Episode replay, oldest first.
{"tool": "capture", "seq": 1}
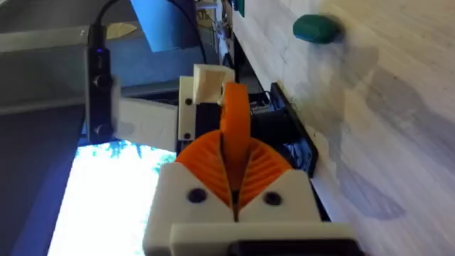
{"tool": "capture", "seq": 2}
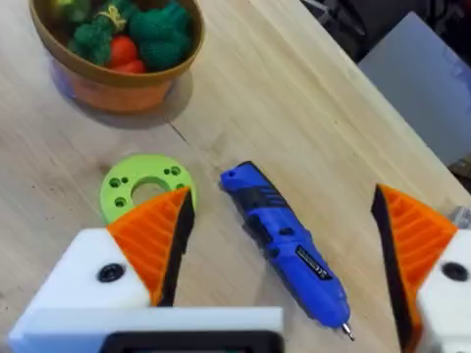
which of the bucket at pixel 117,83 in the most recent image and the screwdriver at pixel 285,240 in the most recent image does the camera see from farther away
the screwdriver
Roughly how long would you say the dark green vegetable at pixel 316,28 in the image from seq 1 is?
64 mm
